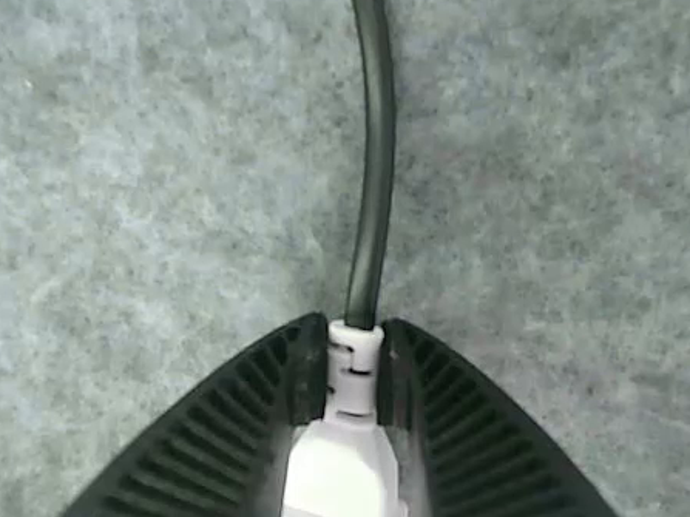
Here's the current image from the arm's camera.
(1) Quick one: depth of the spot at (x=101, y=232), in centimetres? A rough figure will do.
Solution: Its depth is about 13 cm.
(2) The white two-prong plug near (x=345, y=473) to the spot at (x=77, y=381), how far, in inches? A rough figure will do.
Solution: It's about 2 in.
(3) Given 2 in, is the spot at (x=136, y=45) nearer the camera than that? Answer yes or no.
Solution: No
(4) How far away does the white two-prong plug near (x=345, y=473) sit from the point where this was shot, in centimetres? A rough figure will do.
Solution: Maybe 12 cm.
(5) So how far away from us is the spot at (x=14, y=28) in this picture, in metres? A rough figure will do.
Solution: I'd say 0.12 m.
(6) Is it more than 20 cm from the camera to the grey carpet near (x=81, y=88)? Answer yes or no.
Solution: No
